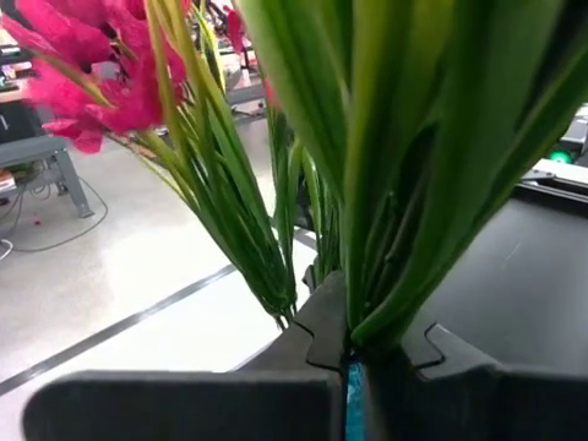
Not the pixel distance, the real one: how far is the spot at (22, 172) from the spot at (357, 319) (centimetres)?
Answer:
335.8 centimetres
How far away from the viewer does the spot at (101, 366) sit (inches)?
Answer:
61.4 inches
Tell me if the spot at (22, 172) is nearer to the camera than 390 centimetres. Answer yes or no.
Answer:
yes
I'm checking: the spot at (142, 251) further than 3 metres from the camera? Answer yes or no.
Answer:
no
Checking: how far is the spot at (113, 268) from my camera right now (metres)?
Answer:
2.172 metres
